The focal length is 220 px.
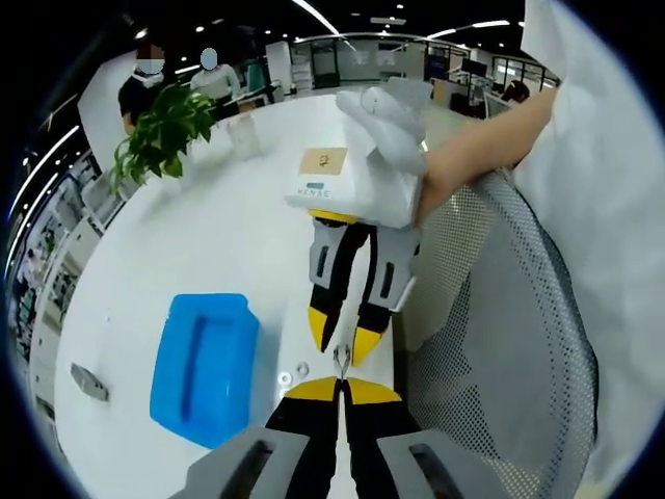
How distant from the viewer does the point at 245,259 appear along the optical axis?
1.037 ft

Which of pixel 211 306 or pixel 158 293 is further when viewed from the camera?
pixel 158 293

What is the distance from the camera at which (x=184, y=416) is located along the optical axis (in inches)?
6.77

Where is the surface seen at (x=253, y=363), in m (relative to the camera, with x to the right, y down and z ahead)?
(-0.106, 0.106, 0.222)

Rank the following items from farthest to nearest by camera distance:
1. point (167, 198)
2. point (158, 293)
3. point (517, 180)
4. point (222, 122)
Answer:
point (222, 122)
point (167, 198)
point (158, 293)
point (517, 180)

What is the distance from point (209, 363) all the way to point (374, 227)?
0.819 ft

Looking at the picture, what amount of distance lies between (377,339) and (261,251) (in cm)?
23.6

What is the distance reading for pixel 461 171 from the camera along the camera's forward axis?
0.16m

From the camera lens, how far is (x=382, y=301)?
16.0 centimetres

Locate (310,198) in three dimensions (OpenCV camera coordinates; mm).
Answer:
(-16, -34, 98)

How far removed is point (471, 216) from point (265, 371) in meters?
0.28

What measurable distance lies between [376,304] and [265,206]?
0.33 metres

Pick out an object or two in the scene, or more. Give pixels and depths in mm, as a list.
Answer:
- bare forearm (483, 146): 144 mm

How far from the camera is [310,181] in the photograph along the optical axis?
9.7 cm

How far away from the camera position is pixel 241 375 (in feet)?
0.62

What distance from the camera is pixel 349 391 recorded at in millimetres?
97

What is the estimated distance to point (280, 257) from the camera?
312 mm
